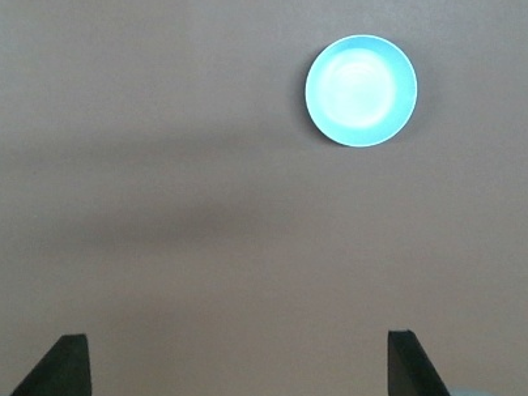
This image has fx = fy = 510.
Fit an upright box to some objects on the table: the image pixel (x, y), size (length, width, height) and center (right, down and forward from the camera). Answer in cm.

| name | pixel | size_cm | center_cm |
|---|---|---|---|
| light blue bowl | [361, 92] | [11.9, 11.9, 2.1] | [10.8, -11.9, 56.1] |

